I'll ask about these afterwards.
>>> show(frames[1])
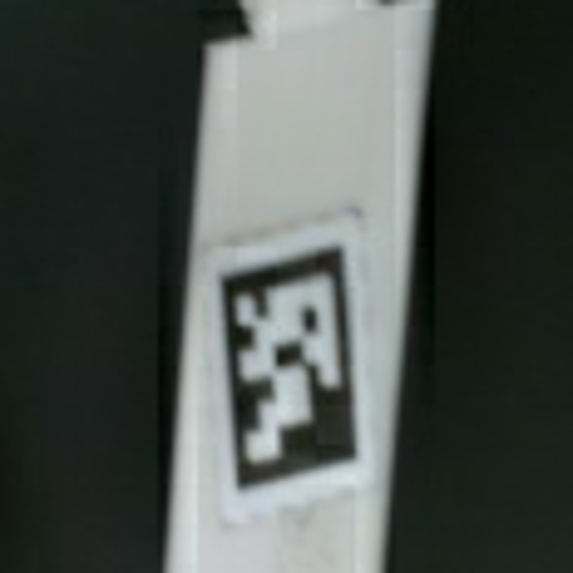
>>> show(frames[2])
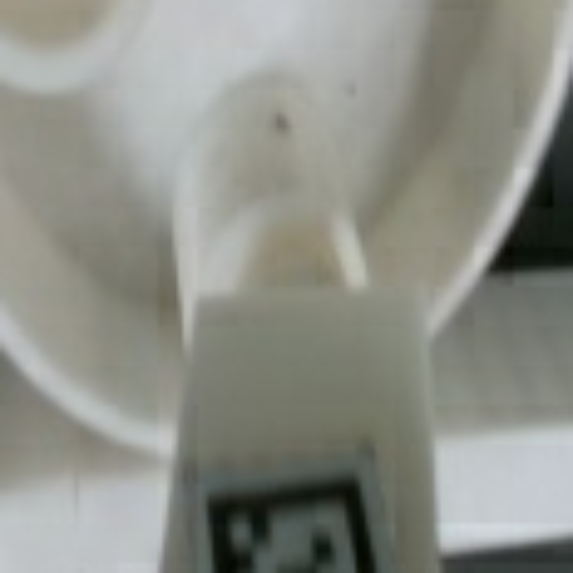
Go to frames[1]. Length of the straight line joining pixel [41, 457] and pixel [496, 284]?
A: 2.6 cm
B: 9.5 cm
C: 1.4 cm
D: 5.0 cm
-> B
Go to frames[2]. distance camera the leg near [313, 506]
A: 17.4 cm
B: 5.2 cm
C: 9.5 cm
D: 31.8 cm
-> C
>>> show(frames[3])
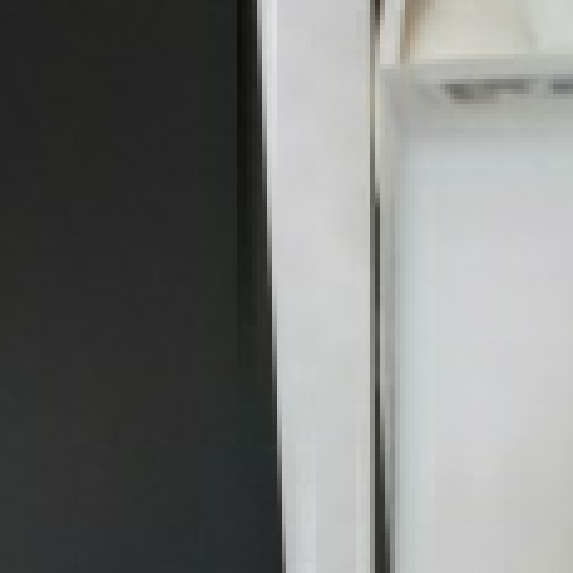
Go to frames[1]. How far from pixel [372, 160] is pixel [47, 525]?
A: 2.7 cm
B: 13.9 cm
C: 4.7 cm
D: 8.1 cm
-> D
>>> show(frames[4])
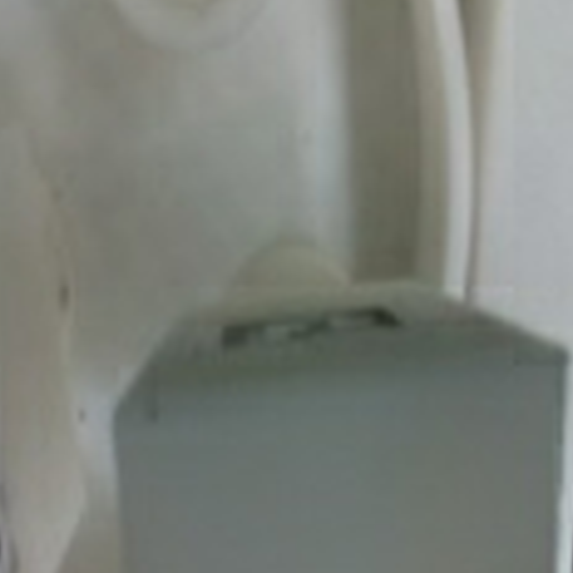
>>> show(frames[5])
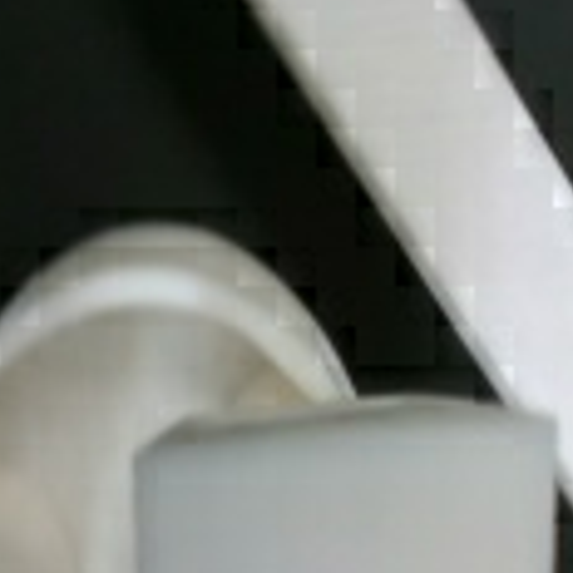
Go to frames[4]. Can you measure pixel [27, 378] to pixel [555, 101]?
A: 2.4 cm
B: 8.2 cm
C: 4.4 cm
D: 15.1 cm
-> B
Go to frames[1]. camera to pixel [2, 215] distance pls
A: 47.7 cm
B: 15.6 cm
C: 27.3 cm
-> B
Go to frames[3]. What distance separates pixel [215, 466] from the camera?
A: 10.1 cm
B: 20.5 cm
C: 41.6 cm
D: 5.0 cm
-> B
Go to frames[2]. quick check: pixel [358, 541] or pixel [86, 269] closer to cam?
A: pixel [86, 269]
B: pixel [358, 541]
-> B
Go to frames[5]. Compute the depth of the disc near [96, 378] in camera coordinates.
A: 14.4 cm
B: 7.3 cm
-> A
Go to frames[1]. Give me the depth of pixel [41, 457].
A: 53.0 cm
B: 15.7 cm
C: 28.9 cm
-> B
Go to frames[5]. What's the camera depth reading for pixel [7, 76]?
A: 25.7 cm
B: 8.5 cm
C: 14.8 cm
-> C
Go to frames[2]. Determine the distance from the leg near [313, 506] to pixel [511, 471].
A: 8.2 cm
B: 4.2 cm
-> A
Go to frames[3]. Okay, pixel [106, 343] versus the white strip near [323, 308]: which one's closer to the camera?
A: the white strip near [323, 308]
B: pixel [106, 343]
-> A
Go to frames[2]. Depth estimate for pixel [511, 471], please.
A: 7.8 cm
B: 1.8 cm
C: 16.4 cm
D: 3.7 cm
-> C
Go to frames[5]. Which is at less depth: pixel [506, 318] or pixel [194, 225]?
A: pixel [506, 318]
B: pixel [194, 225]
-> A
